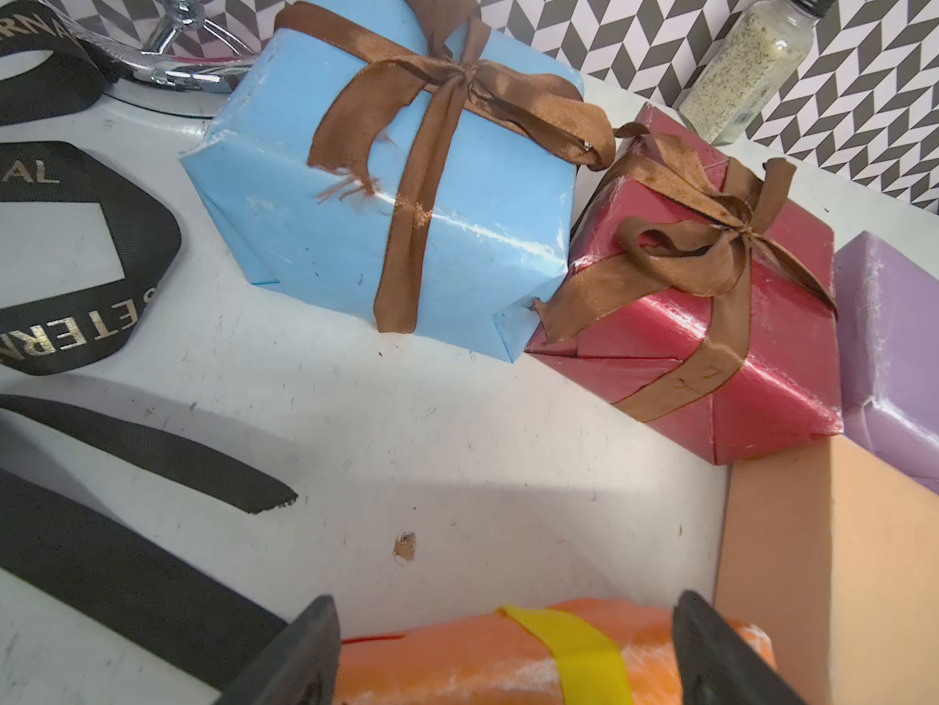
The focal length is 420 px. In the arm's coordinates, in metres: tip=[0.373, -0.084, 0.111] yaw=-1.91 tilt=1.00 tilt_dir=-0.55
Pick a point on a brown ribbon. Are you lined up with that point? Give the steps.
Brown ribbon: pixel (699, 257)
Spot straight below the gripper: (403, 600)
Error right in the picture ~ 0.104 m
Error up in the picture ~ 0.123 m
Picture right, in the arm's axes = (cos(yaw), sin(yaw)) = (cos(-1.91), sin(-1.91)) = (-0.333, -0.943)
Picture up, in the arm's axes = (-sin(yaw), cos(yaw)) = (0.943, -0.333)
Move = error right * picture right + error up * picture up = 0.104 * (-0.333, -0.943) + 0.123 * (0.943, -0.333) = (0.081, -0.139) m
New position = tip + move = (0.373, -0.084) + (0.081, -0.139) = (0.454, -0.223) m
Length of the move = sqrt(0.081**2 + (-0.139)**2) = 0.161 m
Lined up (within 0.02 m)? 0.161 >= 0.02, so no
